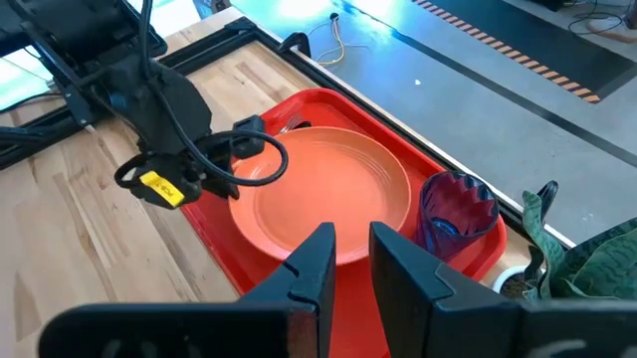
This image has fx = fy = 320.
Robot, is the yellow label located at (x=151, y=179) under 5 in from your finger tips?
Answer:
nope
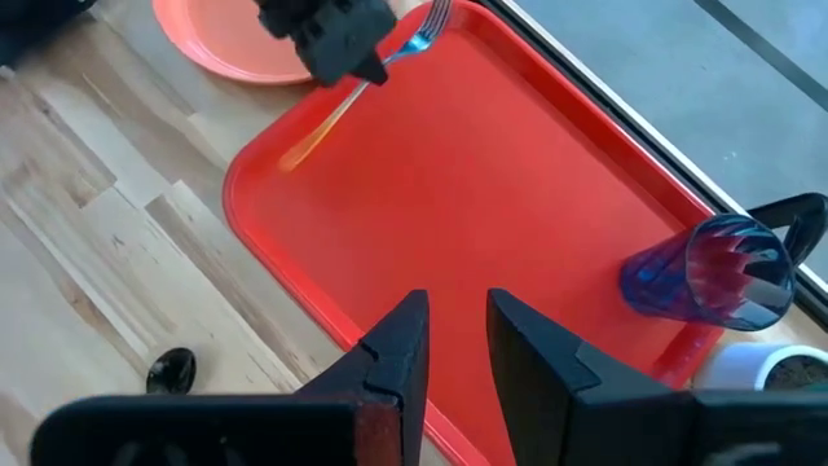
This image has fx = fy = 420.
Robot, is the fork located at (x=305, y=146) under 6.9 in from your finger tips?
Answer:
nope
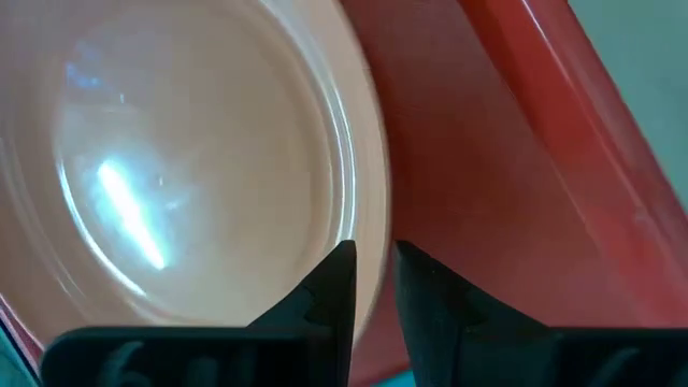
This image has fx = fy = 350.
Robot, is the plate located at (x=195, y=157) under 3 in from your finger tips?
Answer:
nope
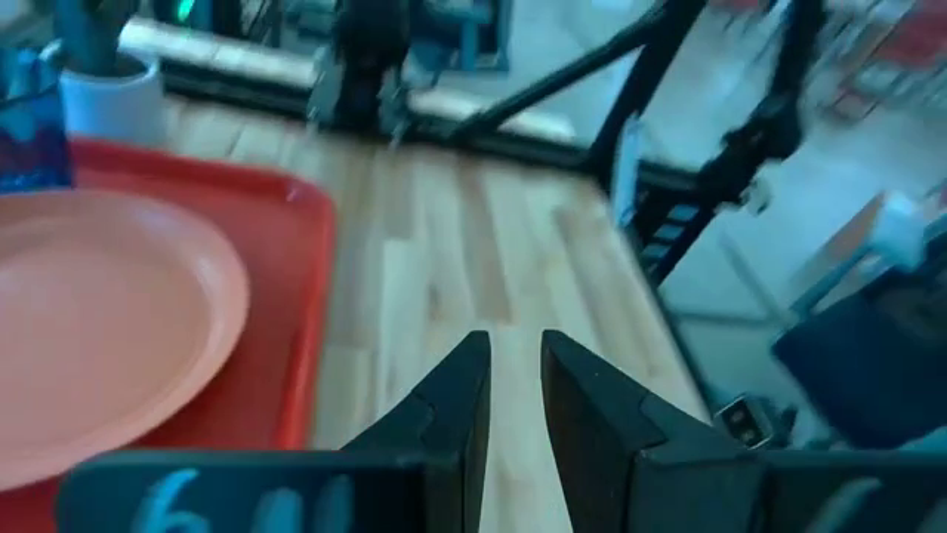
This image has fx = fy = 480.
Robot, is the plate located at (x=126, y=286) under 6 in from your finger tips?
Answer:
nope
